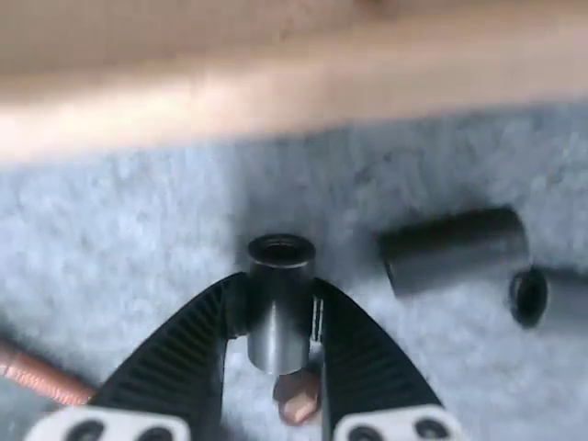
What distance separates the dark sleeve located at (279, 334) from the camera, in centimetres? 10.6
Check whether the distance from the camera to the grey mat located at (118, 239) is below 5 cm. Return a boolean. false
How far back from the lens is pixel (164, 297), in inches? 5.1
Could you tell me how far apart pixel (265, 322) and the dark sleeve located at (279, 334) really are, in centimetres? 0.5
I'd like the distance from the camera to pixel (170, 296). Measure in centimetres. 12.8
